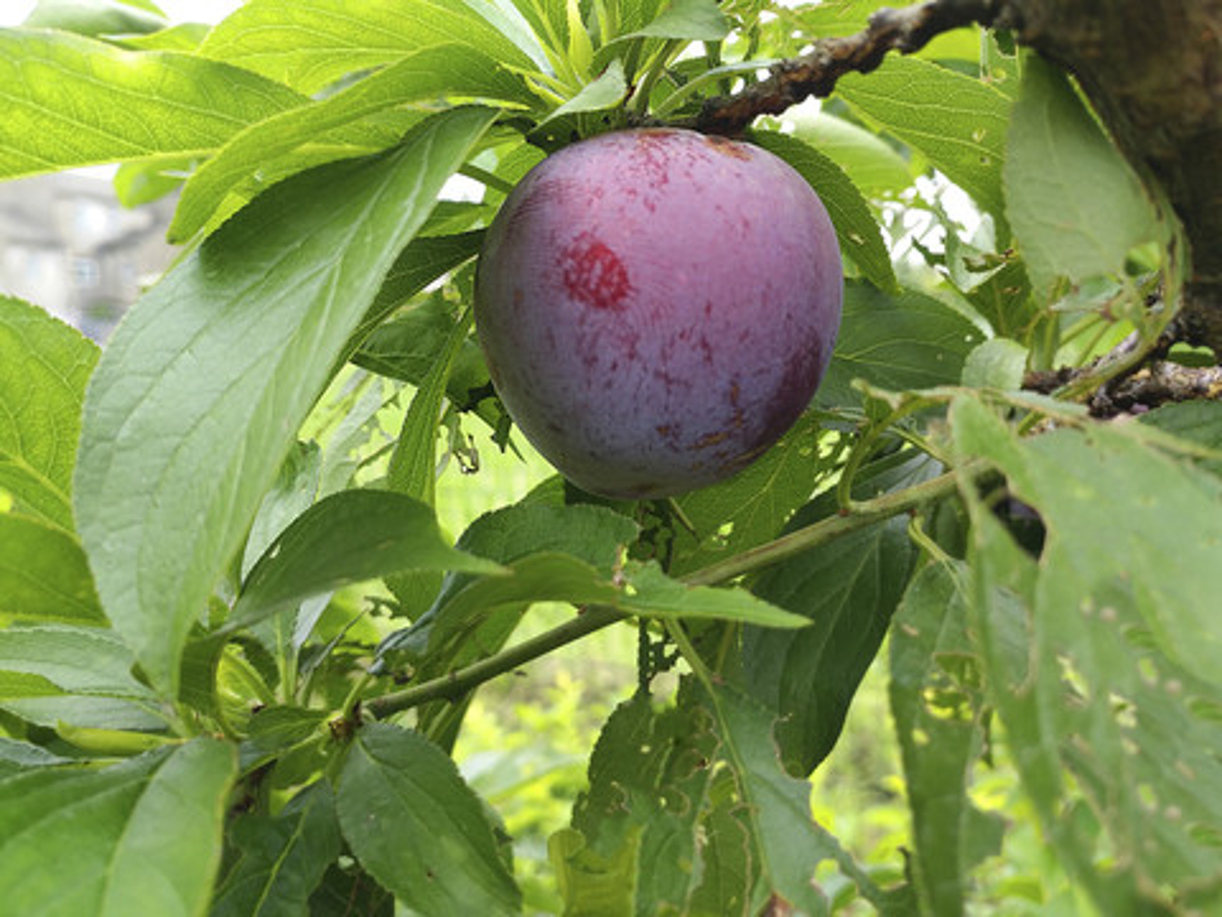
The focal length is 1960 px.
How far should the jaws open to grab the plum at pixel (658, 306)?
2.0 in.

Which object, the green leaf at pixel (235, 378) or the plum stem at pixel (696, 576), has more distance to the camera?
The plum stem.

